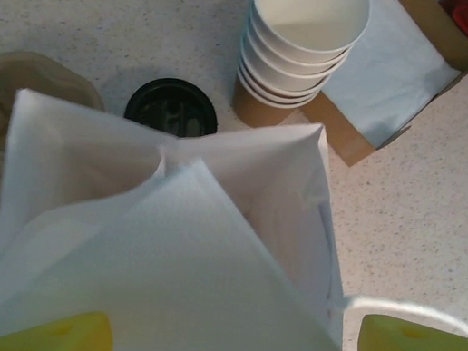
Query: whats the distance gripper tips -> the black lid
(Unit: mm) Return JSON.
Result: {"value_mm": 302}
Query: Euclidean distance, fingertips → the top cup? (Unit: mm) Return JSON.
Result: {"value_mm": 287}
